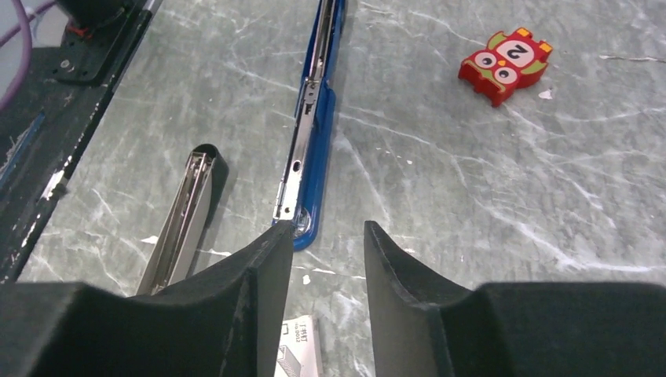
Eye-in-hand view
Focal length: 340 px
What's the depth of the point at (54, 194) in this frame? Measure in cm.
32.5 cm
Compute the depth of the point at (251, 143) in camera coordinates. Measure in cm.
31.9 cm
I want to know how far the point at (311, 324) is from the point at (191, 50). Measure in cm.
32.3 cm
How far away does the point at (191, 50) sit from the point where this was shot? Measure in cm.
38.0 cm
